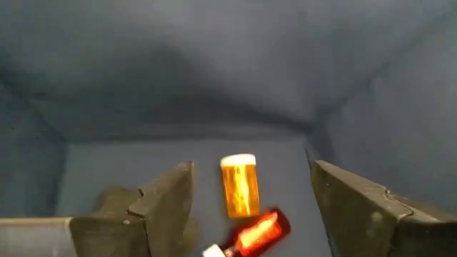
the red tube at (258, 230) left/right from fingers (cm; count right as positive) = 2.4
depth of the white cap at (238, 160) (cm) = 30.1
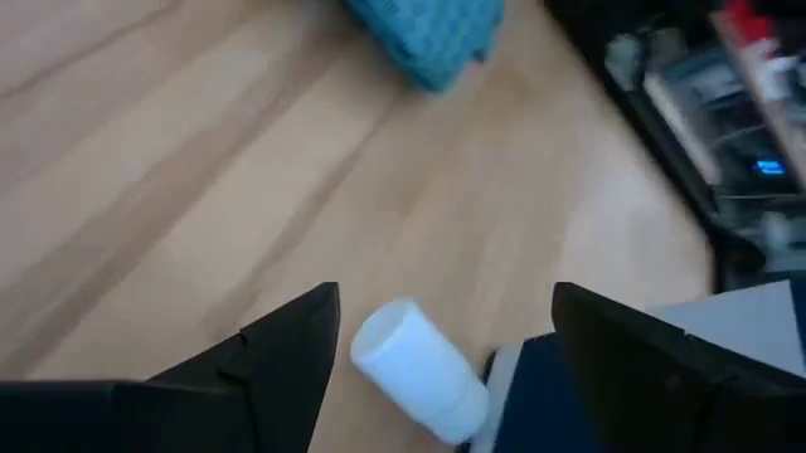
the small white bottle left/right from fingers (cm; positive means right) = -0.5
depth of the small white bottle (cm) = 18.9
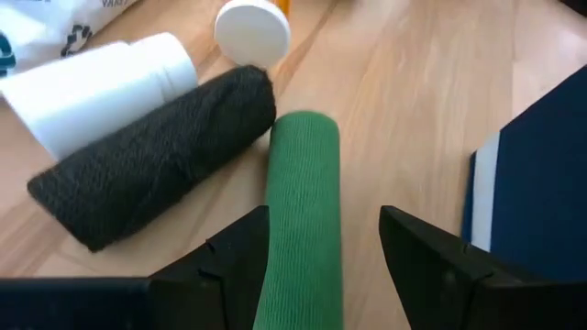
the white cylinder at (102, 87) left/right from fingers (cm; use signs: + is right) = -9.0
depth of the white cylinder at (102, 87) (cm) = 12.1
